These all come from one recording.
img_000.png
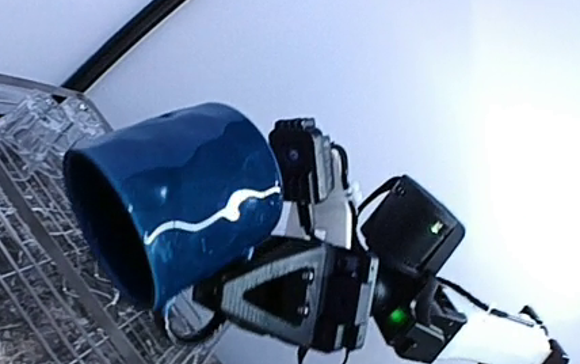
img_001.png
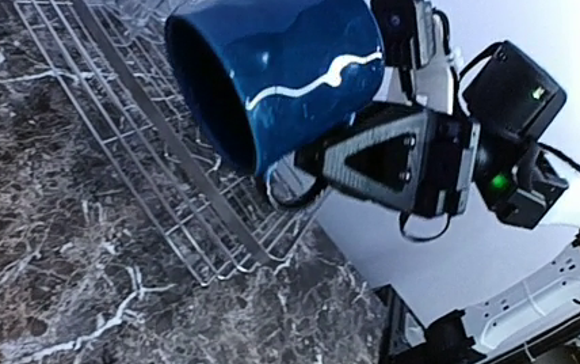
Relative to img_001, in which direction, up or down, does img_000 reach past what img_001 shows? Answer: up
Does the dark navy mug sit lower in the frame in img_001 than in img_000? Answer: no
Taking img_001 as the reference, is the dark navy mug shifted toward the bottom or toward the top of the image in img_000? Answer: toward the bottom
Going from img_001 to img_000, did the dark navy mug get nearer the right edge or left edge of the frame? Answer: left edge
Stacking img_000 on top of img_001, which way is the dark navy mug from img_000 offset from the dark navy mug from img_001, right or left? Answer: left
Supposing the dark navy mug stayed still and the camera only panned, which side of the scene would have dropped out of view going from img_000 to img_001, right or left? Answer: right
